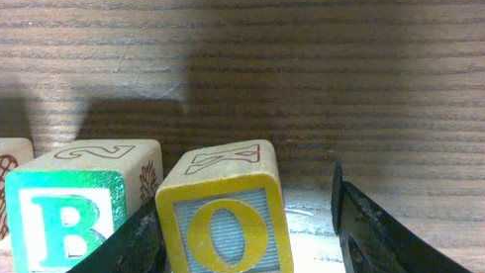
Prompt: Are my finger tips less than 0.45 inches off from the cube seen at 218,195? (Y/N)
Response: N

